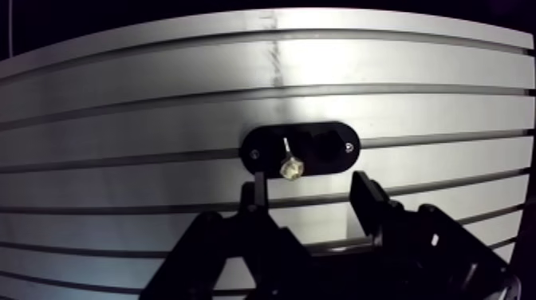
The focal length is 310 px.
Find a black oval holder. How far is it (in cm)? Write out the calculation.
Position in the image: (319, 149)
Edge pixels: (238, 154), (360, 146)
Apparent size = √((360 − 238)² + (154 − 146)²) = 122 px
Actual size ≈ 10.6 cm
Depth = focal length × actual size / apparent size = 310 × 10.6 / 122 = 26.9 cm
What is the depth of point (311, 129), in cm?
25.7
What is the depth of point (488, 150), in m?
0.271
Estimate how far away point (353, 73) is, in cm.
25.4
